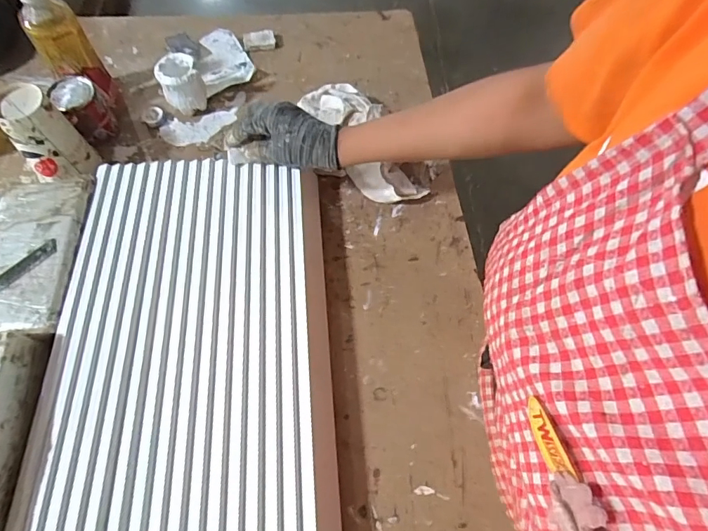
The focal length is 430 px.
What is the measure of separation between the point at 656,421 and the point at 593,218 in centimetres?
8.7

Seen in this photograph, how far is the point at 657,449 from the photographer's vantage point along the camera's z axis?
6.30 inches

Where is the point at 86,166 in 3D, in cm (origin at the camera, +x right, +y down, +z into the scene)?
(-37.6, -13.9, 61.1)

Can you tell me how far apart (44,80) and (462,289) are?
76.0cm

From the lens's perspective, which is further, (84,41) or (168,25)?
(168,25)

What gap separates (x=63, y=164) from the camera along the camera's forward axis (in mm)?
588

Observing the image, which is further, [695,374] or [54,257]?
[54,257]

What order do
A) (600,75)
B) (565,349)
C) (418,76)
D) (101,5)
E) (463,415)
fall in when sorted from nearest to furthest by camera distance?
(565,349)
(600,75)
(463,415)
(418,76)
(101,5)

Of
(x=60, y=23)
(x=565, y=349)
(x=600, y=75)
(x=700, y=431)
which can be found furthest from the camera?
(x=60, y=23)

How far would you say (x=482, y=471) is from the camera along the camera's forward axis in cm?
45.9

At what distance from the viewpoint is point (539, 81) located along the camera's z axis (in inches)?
15.41

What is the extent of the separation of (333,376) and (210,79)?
1.751 ft

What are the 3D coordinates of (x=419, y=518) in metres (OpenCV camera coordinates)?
(0.066, 0.254, 0.437)

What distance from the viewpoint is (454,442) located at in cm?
47.1

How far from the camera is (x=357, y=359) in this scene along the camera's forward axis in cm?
50.8

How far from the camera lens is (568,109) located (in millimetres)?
328

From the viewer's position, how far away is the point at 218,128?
67.5cm

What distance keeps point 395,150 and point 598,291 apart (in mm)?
333

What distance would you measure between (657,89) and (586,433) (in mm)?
155

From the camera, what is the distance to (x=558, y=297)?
7.79 inches

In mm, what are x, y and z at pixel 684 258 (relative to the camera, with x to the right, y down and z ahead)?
(115, -2, 152)

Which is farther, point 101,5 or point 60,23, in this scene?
point 101,5

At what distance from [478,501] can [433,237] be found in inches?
12.57
